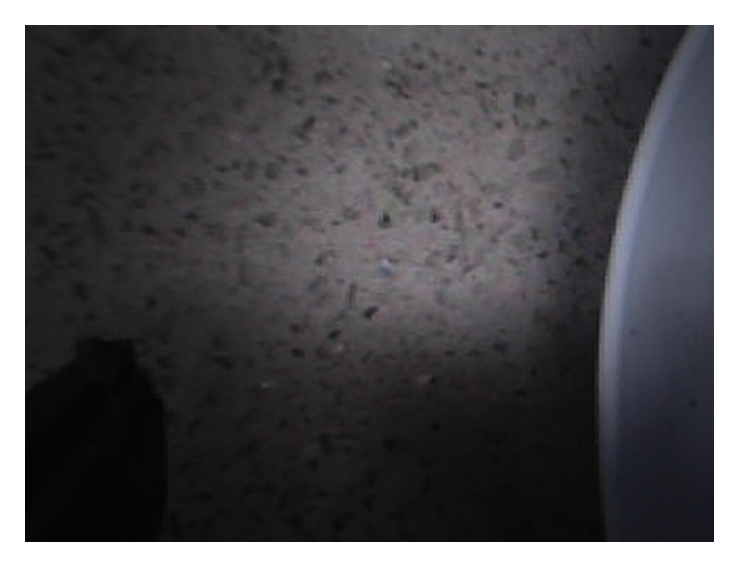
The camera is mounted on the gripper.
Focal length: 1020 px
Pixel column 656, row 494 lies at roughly 6in from the camera.
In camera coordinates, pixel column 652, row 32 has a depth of 7in.
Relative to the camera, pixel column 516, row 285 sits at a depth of 6in.
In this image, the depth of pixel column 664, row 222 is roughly 6in.
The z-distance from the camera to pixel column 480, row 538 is 6in.
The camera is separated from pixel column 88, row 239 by 6in.
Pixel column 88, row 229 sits 6in from the camera.
